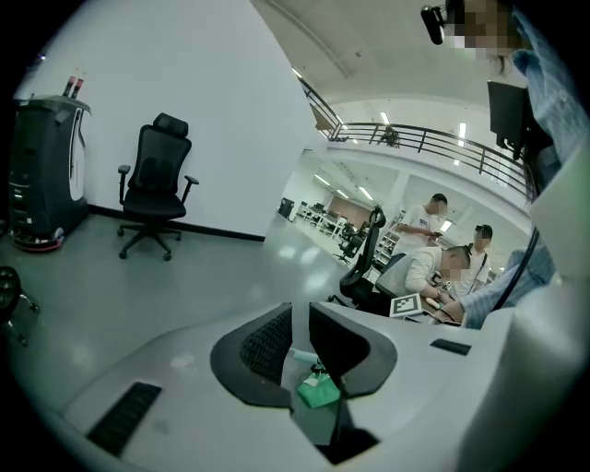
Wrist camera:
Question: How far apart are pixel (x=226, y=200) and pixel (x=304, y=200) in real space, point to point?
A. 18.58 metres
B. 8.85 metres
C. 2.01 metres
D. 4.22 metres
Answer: D

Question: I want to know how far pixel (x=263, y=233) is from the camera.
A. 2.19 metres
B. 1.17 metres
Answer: A

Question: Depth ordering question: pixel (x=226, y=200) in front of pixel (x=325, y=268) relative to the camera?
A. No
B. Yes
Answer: B

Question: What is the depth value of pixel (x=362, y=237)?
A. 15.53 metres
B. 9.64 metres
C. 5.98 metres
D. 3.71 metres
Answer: D

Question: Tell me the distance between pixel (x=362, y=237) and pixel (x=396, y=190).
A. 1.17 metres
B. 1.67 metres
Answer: B

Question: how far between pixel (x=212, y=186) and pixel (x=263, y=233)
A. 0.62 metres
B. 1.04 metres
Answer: B

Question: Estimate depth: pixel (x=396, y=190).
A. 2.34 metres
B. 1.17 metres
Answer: A

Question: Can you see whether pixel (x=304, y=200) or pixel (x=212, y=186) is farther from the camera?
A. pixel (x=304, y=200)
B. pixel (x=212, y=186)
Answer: A

